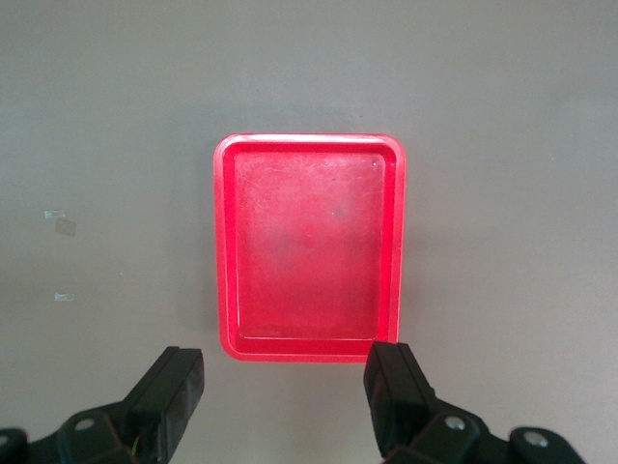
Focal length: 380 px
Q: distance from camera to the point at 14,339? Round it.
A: It's 0.60 metres away.
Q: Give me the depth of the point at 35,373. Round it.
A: It's about 0.61 metres away.
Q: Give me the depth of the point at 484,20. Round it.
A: That's 0.50 metres.
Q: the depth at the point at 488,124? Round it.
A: It's 0.52 metres away.
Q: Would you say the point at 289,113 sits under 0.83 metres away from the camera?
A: Yes.
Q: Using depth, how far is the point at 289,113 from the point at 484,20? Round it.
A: It's about 0.29 metres.
